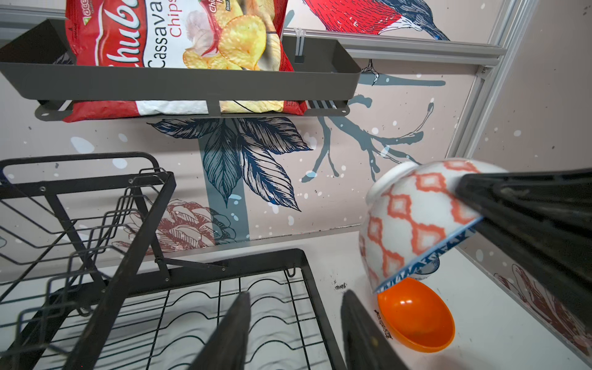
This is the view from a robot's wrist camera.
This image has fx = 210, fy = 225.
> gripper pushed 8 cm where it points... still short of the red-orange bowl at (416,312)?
yes
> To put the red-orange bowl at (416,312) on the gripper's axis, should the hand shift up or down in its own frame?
To aim directly at the red-orange bowl at (416,312), the end effector must shift, in its own frame, down.
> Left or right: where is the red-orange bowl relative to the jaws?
To bring the tool in line with the red-orange bowl, nudge it right.
